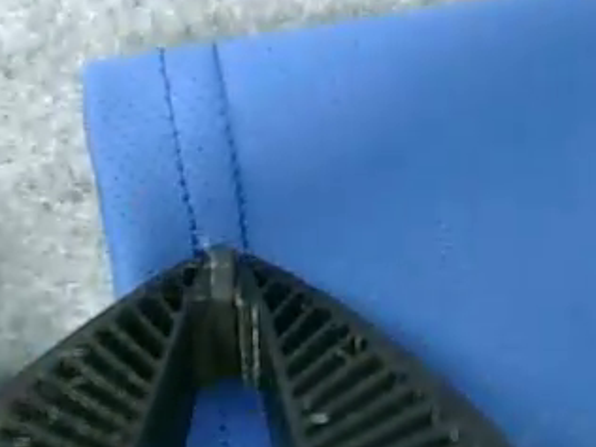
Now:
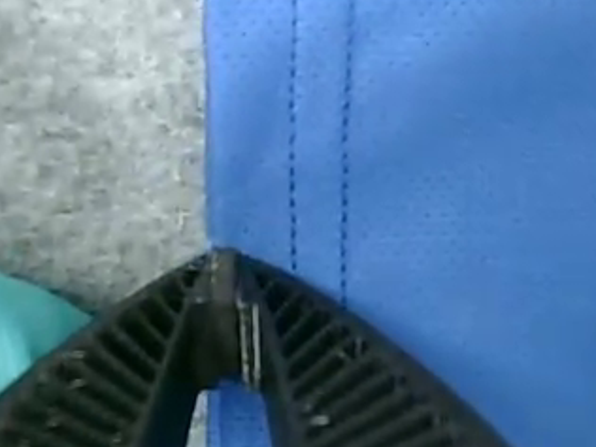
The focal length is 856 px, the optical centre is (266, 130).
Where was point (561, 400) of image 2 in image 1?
hidden
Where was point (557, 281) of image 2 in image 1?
[428, 306]
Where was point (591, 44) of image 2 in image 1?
[420, 79]
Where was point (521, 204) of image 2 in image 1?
[382, 235]
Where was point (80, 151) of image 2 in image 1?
out of view
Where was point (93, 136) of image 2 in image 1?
out of view
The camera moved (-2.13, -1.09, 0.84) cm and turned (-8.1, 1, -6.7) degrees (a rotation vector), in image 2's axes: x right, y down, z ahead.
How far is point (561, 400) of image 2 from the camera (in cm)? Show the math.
In image 1: hidden, so can't triangulate
Depth ≈ 12.3 cm
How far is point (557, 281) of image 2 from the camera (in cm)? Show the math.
In image 1: (428, 306)
Lens distortion: small
Without the rotation = (428, 306) rotated by (8.1, -1, 6.7) degrees = (395, 199)
Disparity in x = 395 − 557 = -162 px
Pixels from centre = 395 − 266 = 129 px
Depth = (focal length × move right − pixels from centre × move ahead) / disparity = (856 × (-2.13) − 129 × 0.84) / (-162) = (-1823.28 − 108.36) / (-162) = -1931.64 / (-162) = 11.9 cm
